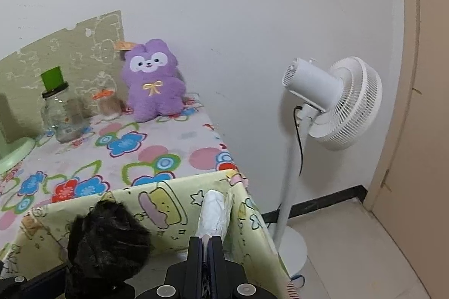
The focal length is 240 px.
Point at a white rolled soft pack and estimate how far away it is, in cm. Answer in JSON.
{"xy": [215, 213], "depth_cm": 15.5}
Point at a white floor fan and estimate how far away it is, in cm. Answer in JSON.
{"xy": [331, 103], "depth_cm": 52.7}
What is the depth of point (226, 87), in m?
0.657
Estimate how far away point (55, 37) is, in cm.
45.1
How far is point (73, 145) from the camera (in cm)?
48.8
